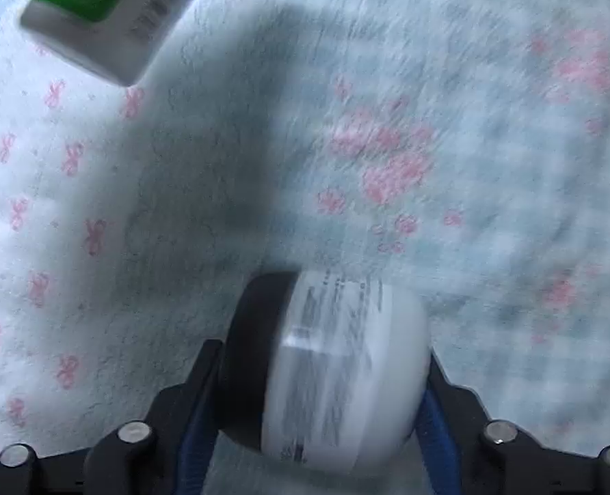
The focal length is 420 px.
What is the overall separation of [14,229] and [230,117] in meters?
0.11

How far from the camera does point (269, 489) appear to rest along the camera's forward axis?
137 mm

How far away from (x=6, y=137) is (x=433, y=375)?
210mm

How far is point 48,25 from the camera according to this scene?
7.4 centimetres

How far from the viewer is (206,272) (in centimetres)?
15.1

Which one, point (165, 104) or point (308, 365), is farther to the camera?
point (165, 104)

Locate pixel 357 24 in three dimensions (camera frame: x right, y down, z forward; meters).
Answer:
(0.021, -0.092, 0.155)

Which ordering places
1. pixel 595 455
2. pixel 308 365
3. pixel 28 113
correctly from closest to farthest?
pixel 308 365, pixel 595 455, pixel 28 113

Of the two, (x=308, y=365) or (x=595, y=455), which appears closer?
(x=308, y=365)

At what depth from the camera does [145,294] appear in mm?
152

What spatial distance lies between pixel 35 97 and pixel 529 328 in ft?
0.79

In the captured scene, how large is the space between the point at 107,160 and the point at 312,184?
0.09m

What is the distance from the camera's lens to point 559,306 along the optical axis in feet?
0.45

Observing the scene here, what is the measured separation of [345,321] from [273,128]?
8.6 cm

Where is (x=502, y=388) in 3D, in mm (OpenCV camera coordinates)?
(72, 52, 135)

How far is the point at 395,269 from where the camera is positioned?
0.477ft

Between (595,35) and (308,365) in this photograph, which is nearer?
(308,365)

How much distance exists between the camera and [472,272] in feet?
0.46

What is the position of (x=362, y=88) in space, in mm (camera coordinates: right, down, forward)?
(22, -61, 152)

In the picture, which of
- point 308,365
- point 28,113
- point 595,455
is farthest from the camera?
point 28,113

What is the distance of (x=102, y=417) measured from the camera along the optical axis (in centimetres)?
14.5

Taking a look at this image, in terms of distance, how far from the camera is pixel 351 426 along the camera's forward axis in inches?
3.64

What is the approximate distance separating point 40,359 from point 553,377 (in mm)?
209
